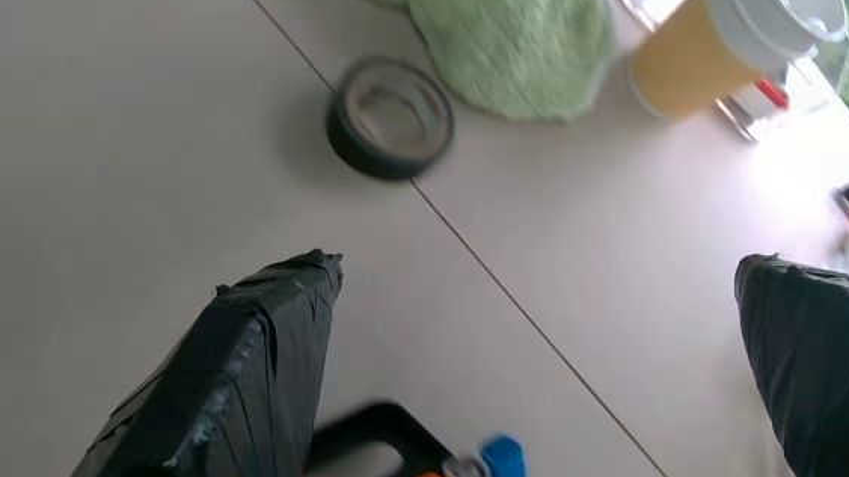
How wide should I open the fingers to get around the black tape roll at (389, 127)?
4.9 cm
